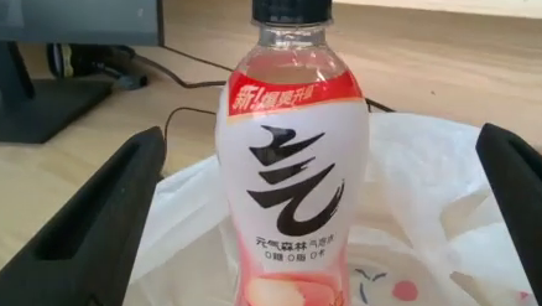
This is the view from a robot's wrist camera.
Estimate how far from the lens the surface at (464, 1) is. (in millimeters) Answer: Roughly 330 mm
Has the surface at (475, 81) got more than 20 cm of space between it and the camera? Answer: Yes
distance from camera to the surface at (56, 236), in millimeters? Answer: Roughly 83 mm
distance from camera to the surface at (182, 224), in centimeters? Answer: Roughly 24.5 cm
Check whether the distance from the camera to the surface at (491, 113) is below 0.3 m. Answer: No
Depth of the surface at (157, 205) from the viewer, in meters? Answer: Roughly 0.242 m
